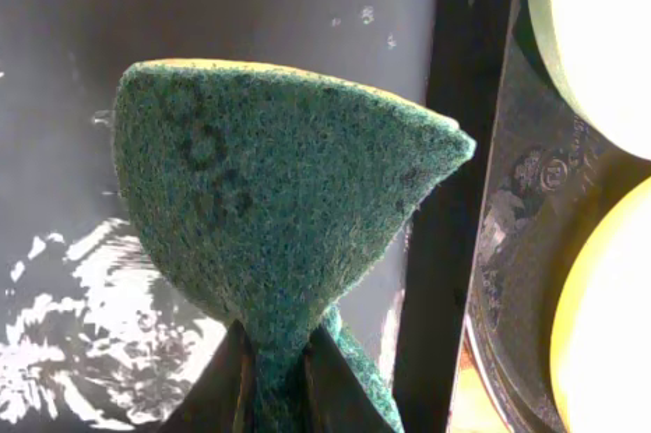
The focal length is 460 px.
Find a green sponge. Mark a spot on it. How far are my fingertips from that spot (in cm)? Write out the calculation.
Where the fingertips would meet: pixel (273, 342), depth ~ 9.5 cm
Green sponge: pixel (274, 196), depth ~ 8.0 cm
Ahead = object depth - fingertip depth = 8.0 - 9.5 = -1.5 cm
Right of the fingertips ~ 0.0 cm
Down from the fingertips ~ -3.1 cm
Straight-line distance = sqrt(ahead**2 + right**2 + down**2) = sqrt((-1.5)**2 + 0.0**2 + (-3.1)**2) = 3.4 cm
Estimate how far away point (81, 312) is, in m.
0.17
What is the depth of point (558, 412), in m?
0.22
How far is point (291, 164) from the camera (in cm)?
7.9
